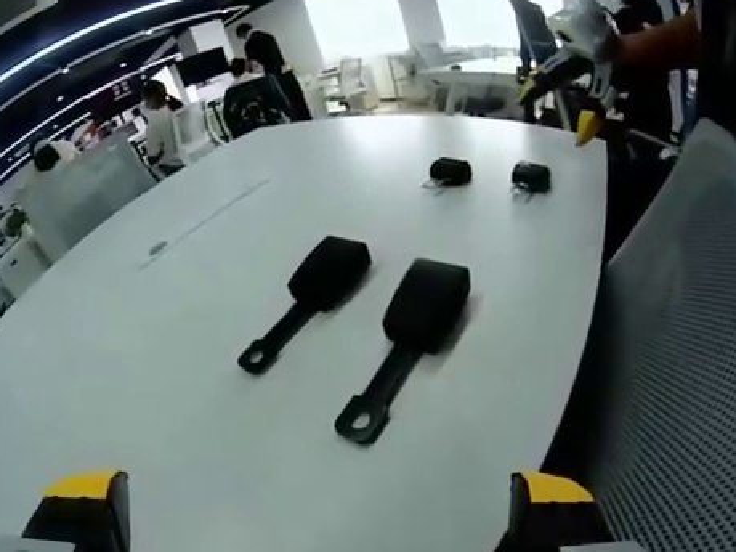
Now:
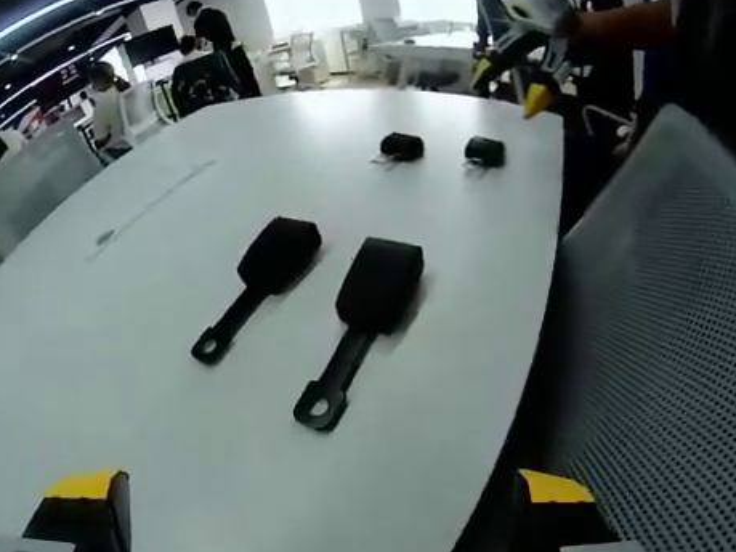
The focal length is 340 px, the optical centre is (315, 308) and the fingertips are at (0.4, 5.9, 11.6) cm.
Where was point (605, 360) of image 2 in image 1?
[647, 384]
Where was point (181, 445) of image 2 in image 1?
[218, 450]
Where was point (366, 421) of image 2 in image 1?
[407, 436]
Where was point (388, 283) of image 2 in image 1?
[436, 303]
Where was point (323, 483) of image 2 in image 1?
[358, 495]
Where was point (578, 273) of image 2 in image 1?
[621, 298]
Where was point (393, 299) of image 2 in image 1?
[440, 319]
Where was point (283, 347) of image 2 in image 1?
[328, 361]
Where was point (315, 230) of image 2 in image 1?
[365, 250]
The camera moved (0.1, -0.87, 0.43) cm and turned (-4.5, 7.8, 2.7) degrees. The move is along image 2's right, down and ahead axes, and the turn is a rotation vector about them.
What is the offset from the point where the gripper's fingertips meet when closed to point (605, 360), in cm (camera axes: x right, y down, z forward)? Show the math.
Match in image 1: (647, 384)
Lens distortion: too large to triangulate
Estimated depth ≈ 14.8 cm
Right of the camera ≈ 17.4 cm
Down from the camera ≈ 3.1 cm
Offset = (right, down, depth) − fingertips = (17.4, 3.1, 14.8) − (0.4, 5.9, 11.6) = (17.0, -2.8, 3.2) cm
Between the fingers? no
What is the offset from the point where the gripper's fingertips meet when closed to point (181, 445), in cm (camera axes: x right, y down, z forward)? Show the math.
Match in image 1: (218, 450)
Lens distortion: too large to triangulate
Estimated depth ≈ 22.1 cm
Right of the camera ≈ -9.8 cm
Down from the camera ≈ 10.0 cm
Offset = (right, down, depth) − fingertips = (-9.8, 10.0, 22.1) − (0.4, 5.9, 11.6) = (-10.2, 4.1, 10.5) cm
Between the fingers? no
